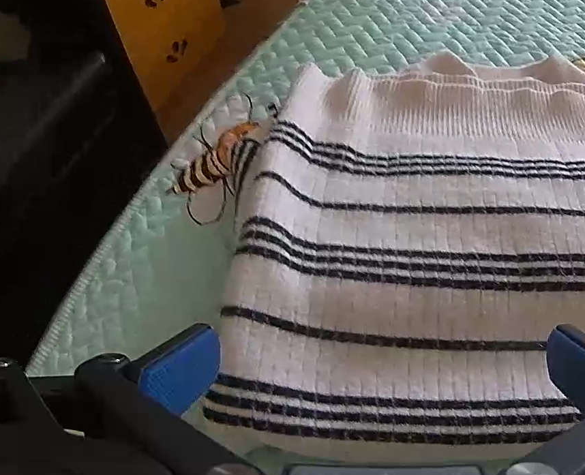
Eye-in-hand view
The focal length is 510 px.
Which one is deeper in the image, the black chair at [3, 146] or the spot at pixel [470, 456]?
black chair at [3, 146]
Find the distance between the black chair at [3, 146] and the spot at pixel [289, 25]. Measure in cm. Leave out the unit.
54.4
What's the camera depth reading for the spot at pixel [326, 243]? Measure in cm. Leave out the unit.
30.7
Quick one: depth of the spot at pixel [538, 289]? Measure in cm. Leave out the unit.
27.0
